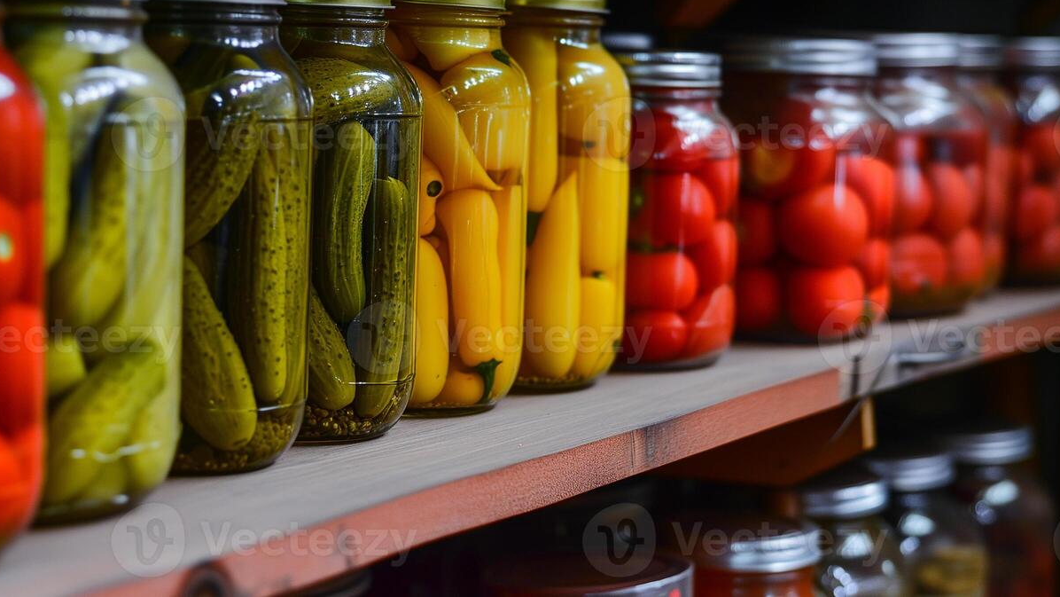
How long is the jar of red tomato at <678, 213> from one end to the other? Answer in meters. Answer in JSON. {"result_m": 0.179}
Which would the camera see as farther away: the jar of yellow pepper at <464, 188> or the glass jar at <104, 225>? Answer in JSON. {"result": "jar of yellow pepper"}
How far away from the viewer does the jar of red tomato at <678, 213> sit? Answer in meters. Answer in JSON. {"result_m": 1.241}
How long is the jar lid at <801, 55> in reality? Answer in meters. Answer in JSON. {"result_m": 0.093}
